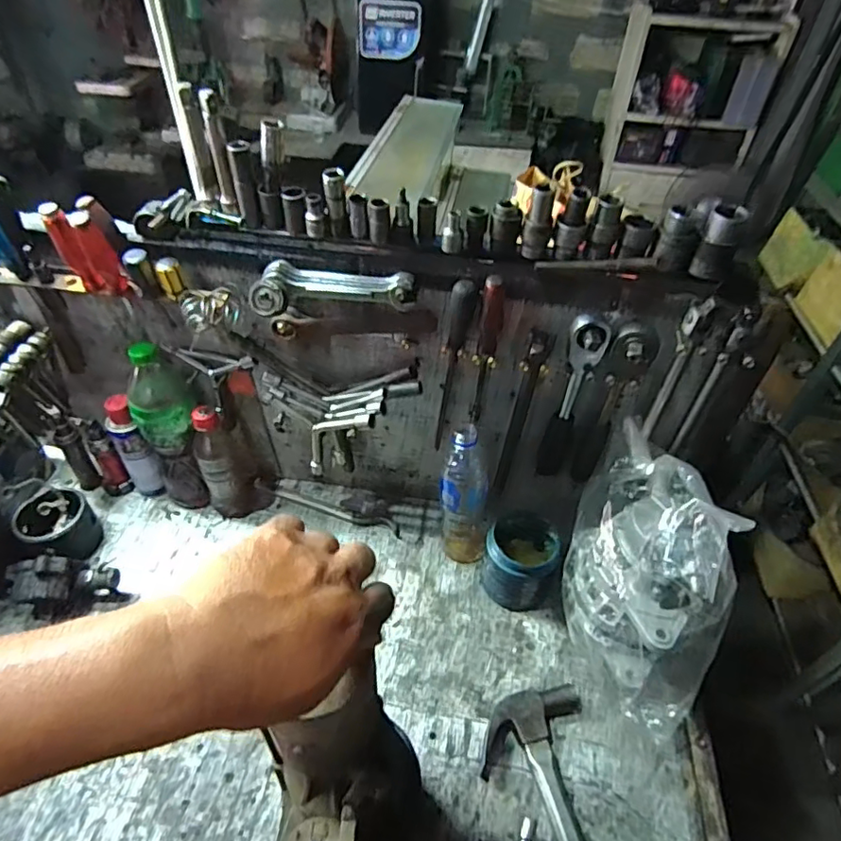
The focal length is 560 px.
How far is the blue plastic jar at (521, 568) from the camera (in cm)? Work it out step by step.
Edge pixels: (521, 512), (521, 612)
True span parallel to the image plane ≈ 13.0 cm
Apparent span = 612 - 512 = 100 px
Depth = focal length × true span / apparent span = 560 × 13.0 / 100 = 72.8 cm
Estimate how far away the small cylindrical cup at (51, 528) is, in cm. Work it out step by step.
Edge pixels: (10, 527), (103, 527)
True span parallel to the image plane ≈ 12.6 cm
Apparent span = 103 - 10 = 93 px
Depth = focal length × true span / apparent span = 560 × 12.6 / 93 = 75.9 cm
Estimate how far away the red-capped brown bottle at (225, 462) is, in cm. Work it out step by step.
Edge pixels: (200, 406), (240, 518)
True span parallel to the image plane ≈ 16.5 cm
Apparent span = √((240 - 200)² + (518 - 406)²) = 119 px
Depth = focal length × true span / apparent span = 560 × 16.5 / 119 = 77.6 cm
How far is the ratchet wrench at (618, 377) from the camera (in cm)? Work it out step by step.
Edge pixels: (647, 324), (570, 477)
True span parallel to the image plane ≈ 19.6 cm
Apparent span = √((647 - 570)² + (477 - 324)²) = 171 px
Depth = focal length × true span / apparent span = 560 × 19.6 / 171 = 64.2 cm
